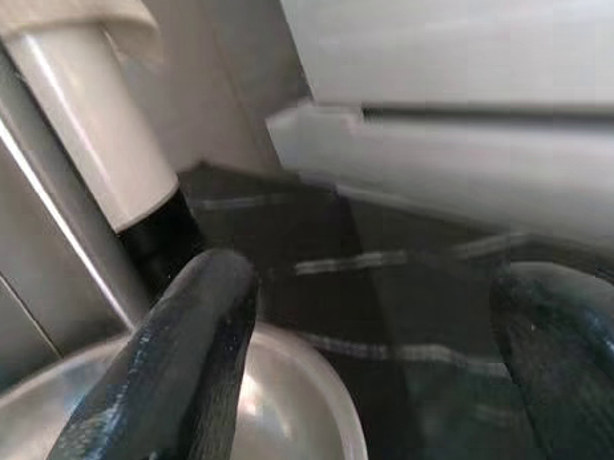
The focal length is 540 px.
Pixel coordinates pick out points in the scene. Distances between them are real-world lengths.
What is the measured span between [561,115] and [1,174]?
28.2cm

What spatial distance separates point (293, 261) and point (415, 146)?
0.420 ft

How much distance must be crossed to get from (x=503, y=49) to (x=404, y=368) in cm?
18.7

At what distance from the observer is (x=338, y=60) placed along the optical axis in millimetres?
409

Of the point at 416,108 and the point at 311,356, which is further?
the point at 416,108

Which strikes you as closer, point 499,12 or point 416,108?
point 499,12

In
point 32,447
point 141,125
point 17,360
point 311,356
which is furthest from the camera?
point 141,125

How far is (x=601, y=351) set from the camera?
2.70 inches

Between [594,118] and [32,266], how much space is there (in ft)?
0.943

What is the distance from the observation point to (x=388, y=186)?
420 millimetres

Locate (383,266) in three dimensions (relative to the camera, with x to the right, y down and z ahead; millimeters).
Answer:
(40, 19, 284)

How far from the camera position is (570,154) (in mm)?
288

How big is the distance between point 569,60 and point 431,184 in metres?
0.130

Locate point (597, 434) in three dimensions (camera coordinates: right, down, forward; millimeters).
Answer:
(38, 26, 69)

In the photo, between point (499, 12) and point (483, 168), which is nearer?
point (499, 12)

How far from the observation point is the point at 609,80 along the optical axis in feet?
0.849

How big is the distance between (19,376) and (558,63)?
31.1 cm

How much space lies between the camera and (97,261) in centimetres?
26.7

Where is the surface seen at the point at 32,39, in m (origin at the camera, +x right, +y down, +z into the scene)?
(-0.172, -0.119, 0.333)

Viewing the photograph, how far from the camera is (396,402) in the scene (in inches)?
7.80

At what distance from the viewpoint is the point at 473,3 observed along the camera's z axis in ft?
0.965

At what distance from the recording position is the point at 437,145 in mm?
362

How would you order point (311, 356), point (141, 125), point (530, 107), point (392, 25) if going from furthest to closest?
point (141, 125)
point (392, 25)
point (530, 107)
point (311, 356)
